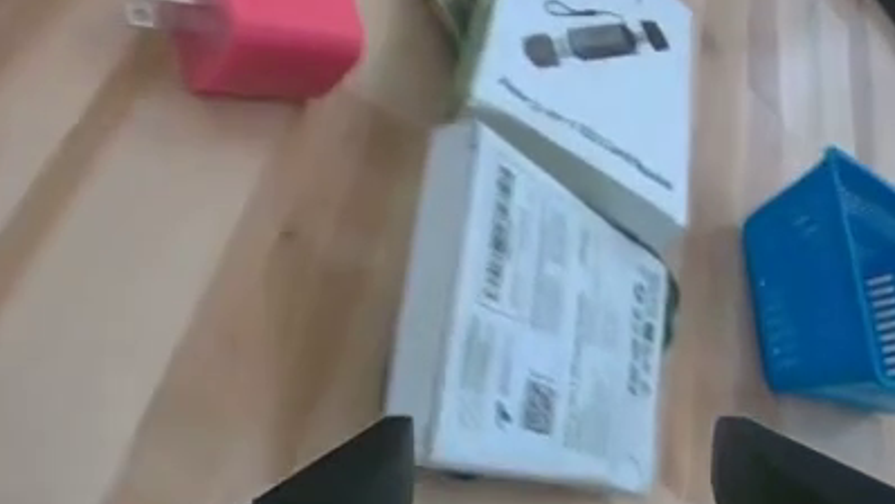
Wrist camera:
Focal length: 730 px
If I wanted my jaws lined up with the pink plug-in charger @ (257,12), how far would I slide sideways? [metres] left 0.069
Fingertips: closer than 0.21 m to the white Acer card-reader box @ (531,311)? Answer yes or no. yes
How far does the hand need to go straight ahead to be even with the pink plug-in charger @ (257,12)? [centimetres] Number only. 9.8
